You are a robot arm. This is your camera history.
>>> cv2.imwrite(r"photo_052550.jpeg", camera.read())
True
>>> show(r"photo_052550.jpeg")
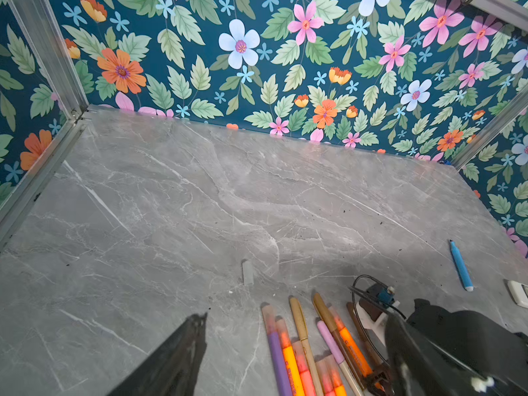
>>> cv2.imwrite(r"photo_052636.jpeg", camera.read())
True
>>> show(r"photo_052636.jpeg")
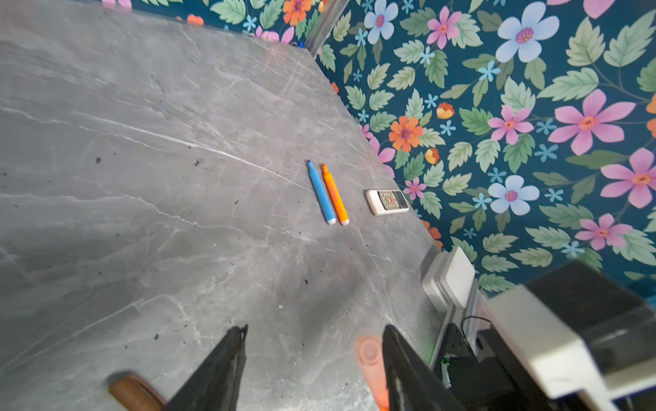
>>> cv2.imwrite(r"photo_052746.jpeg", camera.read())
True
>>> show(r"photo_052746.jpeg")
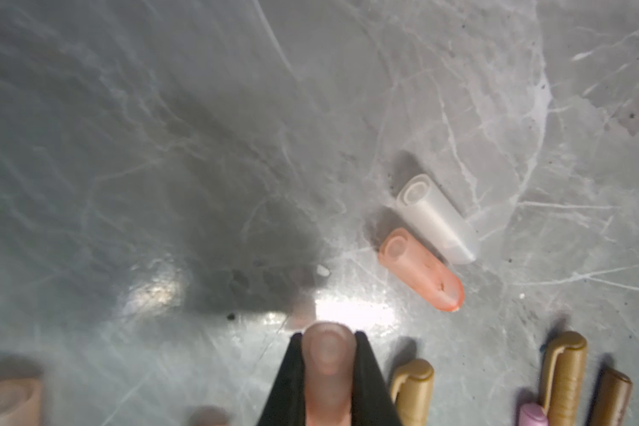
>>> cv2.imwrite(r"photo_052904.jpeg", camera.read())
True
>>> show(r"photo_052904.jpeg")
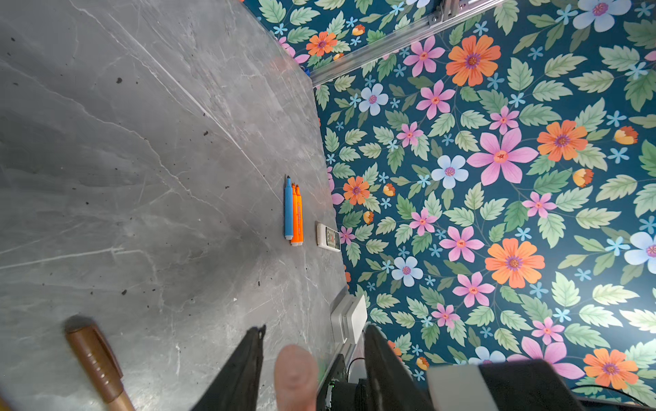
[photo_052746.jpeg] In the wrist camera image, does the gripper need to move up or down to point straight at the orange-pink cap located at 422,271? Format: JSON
{"estimate": "up"}
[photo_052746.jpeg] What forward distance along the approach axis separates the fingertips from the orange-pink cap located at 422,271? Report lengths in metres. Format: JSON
{"estimate_m": 0.021}
